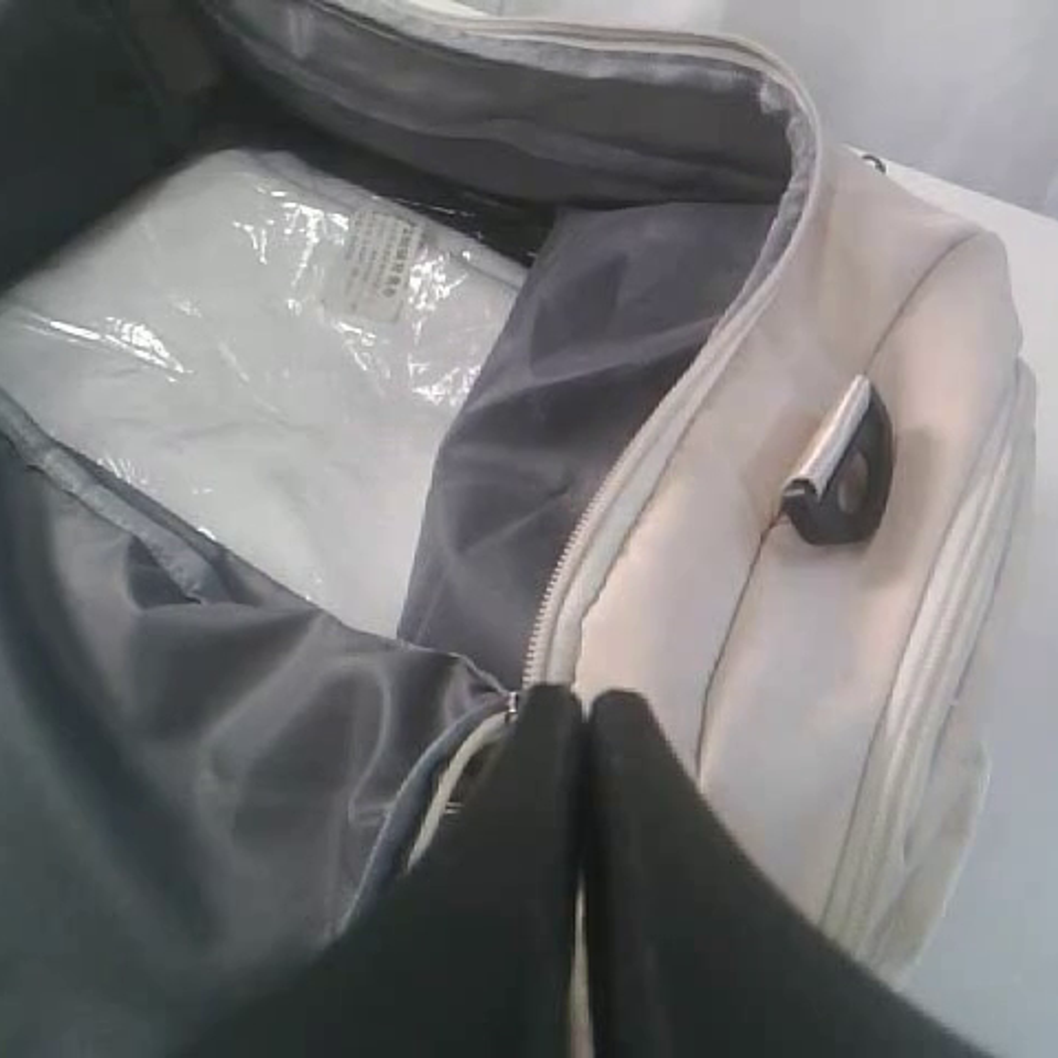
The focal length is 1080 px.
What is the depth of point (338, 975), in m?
0.066
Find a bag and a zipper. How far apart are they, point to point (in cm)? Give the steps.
Bag: at (724, 479), depth ≈ 26.4 cm
Zipper: at (977, 538), depth ≈ 26.2 cm
Offset in the image plane ≈ 6.2 cm
Depth offset = 26.4 − 26.2 = 0.2 cm
Straight-line distance = √(offset in the image plane² + depth offset²) = √(6.2² + 0.2²) = 6.2 cm
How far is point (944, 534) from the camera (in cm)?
26.3
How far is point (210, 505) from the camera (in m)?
0.424
